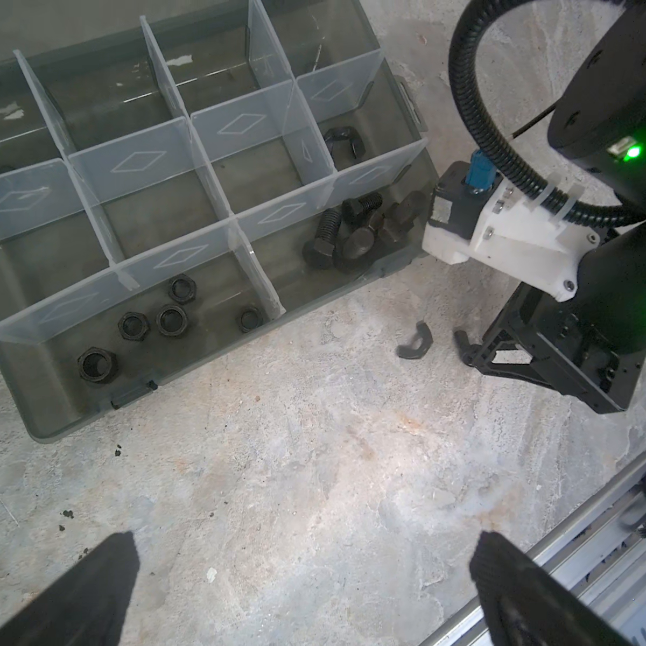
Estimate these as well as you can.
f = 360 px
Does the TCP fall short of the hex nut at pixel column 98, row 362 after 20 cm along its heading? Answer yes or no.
no

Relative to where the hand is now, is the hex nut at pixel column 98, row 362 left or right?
left

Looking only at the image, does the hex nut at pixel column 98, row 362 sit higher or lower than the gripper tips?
higher

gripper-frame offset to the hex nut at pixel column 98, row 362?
14.3 cm left, 3.7 cm down and 15.1 cm forward

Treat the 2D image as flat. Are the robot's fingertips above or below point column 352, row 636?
above

